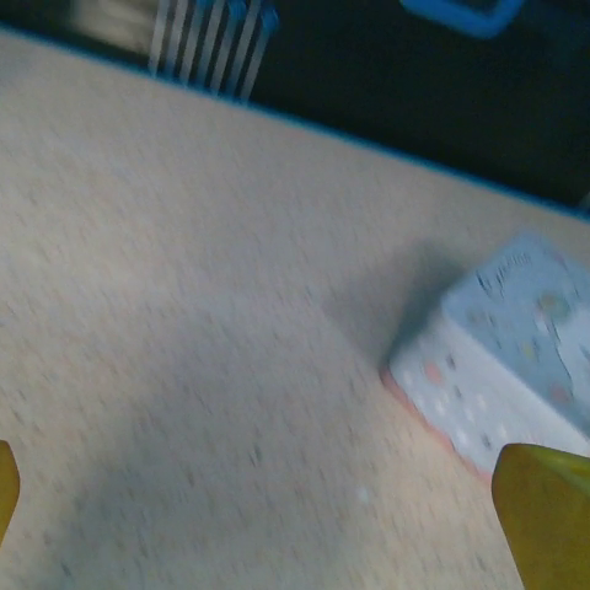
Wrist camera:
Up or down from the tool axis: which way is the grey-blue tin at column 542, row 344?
Down.
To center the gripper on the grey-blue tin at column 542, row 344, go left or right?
Right.
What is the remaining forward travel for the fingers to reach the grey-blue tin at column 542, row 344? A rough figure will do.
Approximately 7 inches.
